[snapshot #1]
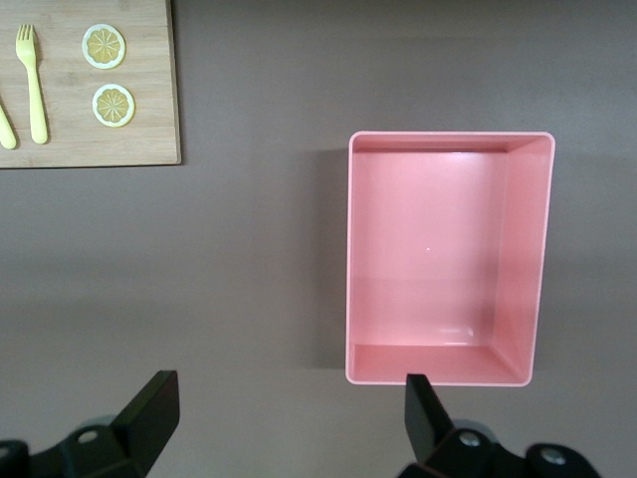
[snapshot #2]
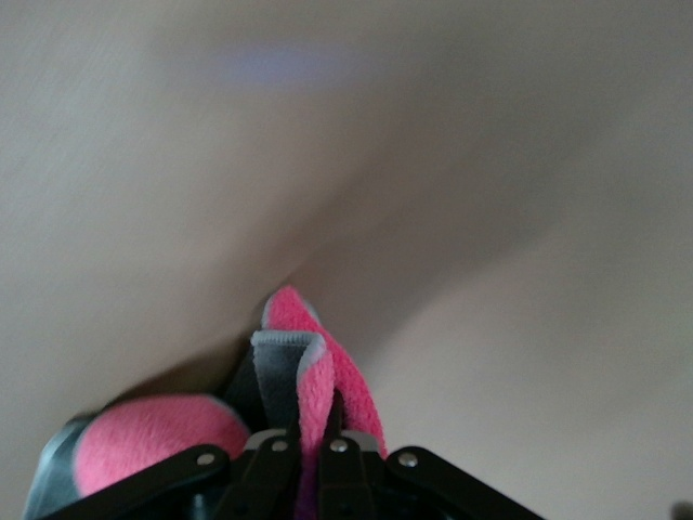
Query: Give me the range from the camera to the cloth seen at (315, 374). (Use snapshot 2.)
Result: 5.5 in.
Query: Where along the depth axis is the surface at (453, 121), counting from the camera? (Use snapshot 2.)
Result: 6.9 in.
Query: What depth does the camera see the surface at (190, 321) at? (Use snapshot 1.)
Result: 23.8 in.
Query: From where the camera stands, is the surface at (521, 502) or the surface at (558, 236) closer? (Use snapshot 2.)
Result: The surface at (558, 236).
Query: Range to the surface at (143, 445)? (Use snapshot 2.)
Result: 6.5 in.
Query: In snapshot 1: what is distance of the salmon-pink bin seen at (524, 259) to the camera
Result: 20.3 in.
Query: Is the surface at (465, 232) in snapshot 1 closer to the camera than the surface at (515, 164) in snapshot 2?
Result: Nope.
